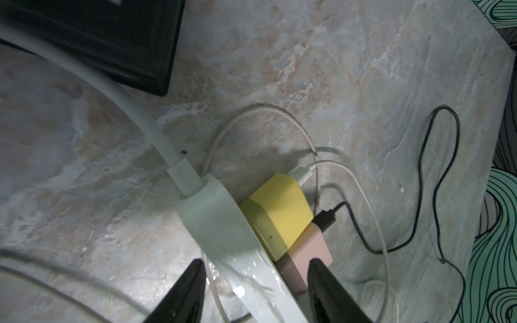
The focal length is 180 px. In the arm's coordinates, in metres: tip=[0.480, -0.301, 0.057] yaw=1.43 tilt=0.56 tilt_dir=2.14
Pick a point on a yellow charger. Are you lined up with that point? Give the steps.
Yellow charger: pixel (277, 212)
Where the gripper would land: (251, 261)
Error right in the picture ≈ 0.027 m
Error up in the picture ≈ 0.017 m
Picture right, in the arm's axes = (cos(yaw), sin(yaw)) = (cos(1.43), sin(1.43)) = (0.140, 0.990)
Picture up, in the arm's axes = (-sin(yaw), cos(yaw)) = (-0.990, 0.140)
Move = error right · picture right + error up · picture up = 0.027 · (0.140, 0.990) + 0.017 · (-0.990, 0.140) = (-0.013, 0.029) m
Goal = tip + move = (0.480, -0.301) + (-0.013, 0.029) = (0.467, -0.272) m
Length of the move = √((-0.013)² + 0.029²) = 0.032 m
Lined up (within 0.02 m)? 0.032 ≥ 0.02, so no
